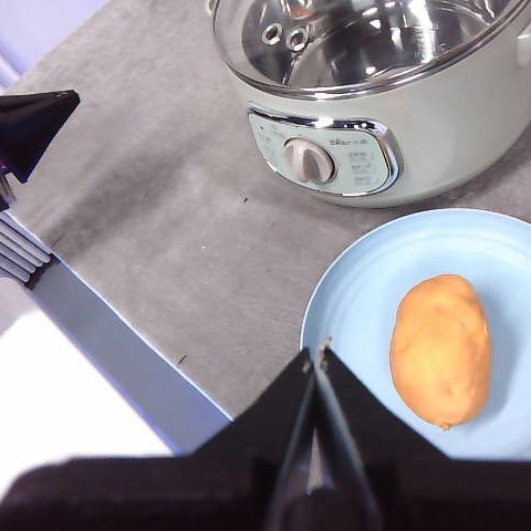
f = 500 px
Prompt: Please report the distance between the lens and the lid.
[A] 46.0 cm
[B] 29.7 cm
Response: A

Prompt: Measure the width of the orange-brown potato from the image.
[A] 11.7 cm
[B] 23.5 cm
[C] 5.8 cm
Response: C

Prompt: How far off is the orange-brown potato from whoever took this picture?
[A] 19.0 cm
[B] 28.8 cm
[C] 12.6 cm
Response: B

